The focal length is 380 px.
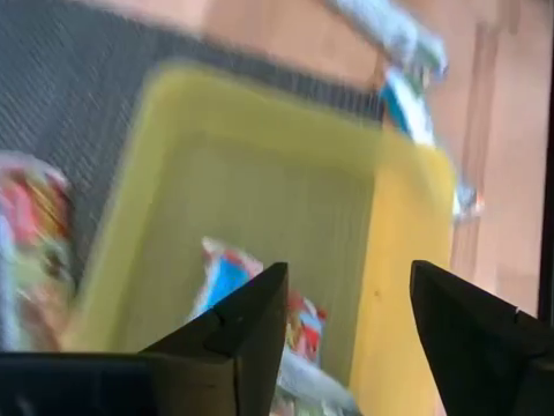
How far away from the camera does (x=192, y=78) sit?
205 mm

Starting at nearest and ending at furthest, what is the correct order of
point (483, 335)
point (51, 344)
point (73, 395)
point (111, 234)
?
point (73, 395) → point (483, 335) → point (51, 344) → point (111, 234)

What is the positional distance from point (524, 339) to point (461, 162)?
285mm

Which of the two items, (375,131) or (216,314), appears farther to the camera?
(375,131)

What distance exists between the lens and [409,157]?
23.4cm

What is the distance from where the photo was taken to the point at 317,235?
0.27m

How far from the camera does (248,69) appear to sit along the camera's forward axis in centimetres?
28.1

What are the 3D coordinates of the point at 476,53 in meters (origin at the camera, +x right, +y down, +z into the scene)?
(0.186, -0.144, 0.336)

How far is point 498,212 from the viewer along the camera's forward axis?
0.31 metres

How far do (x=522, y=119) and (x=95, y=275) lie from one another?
377 millimetres

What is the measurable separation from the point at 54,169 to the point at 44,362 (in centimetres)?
22.1

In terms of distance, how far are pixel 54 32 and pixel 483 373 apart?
0.30m

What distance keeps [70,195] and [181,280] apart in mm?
85

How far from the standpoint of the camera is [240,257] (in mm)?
234

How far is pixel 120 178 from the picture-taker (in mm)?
232

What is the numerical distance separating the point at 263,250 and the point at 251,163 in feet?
0.20

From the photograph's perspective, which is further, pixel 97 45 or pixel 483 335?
pixel 97 45

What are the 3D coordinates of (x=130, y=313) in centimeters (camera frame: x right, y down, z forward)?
(-8.8, 6.4, 23.2)

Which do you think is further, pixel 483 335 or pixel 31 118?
pixel 31 118

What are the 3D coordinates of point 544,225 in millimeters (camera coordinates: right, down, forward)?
(244, 16, 321)

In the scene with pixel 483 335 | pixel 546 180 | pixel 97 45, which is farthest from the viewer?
pixel 546 180

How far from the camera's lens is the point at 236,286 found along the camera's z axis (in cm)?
22.4

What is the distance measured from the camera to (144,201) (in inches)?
9.64
